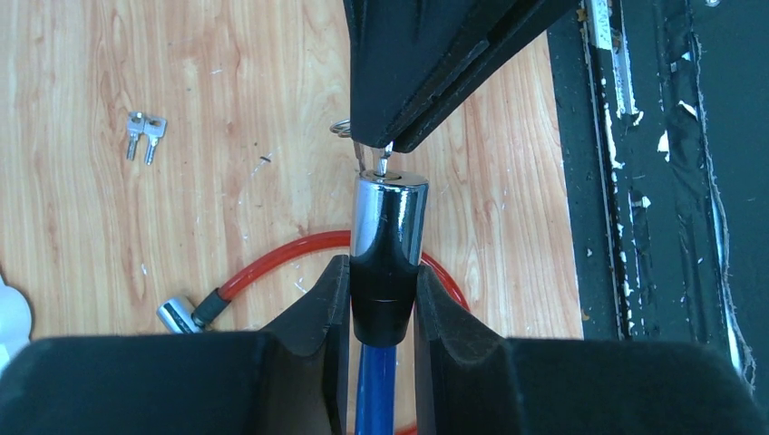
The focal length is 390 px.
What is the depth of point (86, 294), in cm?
34.2
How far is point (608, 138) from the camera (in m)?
0.285
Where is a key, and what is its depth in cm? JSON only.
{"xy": [156, 122], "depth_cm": 33.6}
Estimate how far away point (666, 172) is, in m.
0.277
